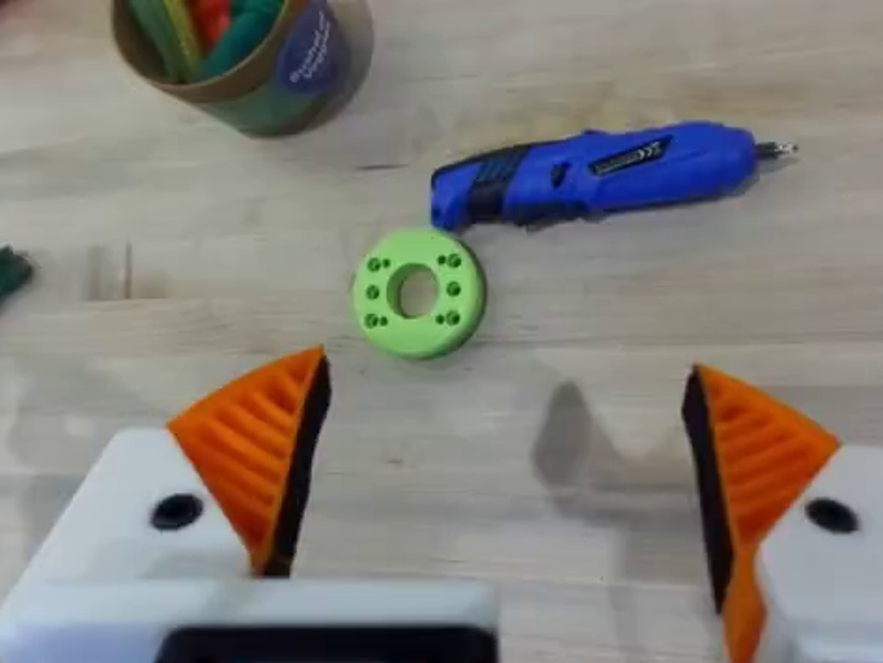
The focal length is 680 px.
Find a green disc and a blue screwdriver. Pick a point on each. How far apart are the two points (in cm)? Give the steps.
Green disc: at (424, 337), depth ~ 44.8 cm
Blue screwdriver: at (594, 174), depth ~ 41.5 cm
Offset across the image ~ 14.5 cm
Depth offset = 44.8 - 41.5 = 3.3 cm
Distance = sqrt(offset across the image**2 + depth offset**2) = sqrt(14.5**2 + 3.3**2) = 14.9 cm
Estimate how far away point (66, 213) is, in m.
0.568
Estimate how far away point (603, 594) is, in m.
0.416
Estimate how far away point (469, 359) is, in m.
0.460
